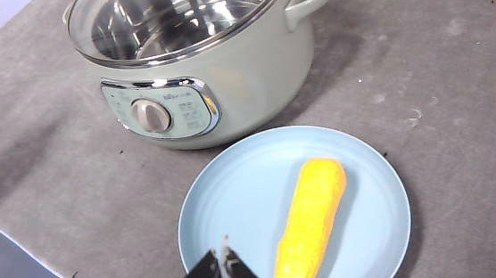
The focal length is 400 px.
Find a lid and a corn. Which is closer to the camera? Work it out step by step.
Lid: at (129, 20), depth: about 47.9 cm
Corn: at (322, 182), depth: about 34.1 cm
Depths: 34.1 < 47.9
Answer: corn
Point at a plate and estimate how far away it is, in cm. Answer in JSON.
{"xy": [238, 198], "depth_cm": 40.1}
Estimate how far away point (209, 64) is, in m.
0.347
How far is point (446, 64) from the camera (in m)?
0.426
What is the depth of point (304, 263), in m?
0.316
